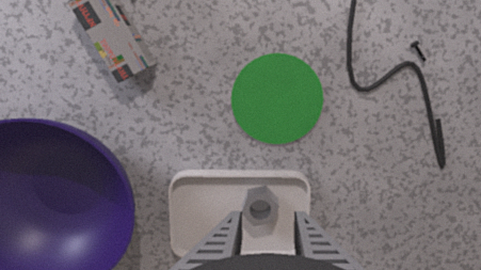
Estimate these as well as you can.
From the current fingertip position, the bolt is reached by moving sixteen centimetres right, six centimetres up and twenty-six centimetres forward.
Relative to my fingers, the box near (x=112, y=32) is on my left.
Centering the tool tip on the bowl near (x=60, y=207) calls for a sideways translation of twenty-four centimetres left.
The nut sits twenty-eight centimetres from the gripper's fingertips.
